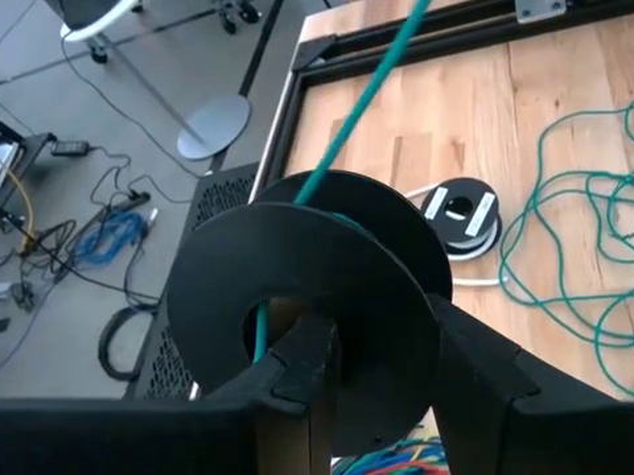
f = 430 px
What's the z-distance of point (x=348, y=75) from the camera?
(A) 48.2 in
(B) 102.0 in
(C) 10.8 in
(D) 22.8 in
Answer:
D
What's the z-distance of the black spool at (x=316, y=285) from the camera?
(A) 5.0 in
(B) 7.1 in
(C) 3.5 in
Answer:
C
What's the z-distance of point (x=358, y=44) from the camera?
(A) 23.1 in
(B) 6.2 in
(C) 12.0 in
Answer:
A
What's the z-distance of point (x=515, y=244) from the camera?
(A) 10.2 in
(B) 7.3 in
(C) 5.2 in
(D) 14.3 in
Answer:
D
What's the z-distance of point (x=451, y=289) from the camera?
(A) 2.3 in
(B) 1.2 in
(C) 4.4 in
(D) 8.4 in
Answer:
C
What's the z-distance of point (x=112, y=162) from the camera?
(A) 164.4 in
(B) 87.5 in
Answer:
B
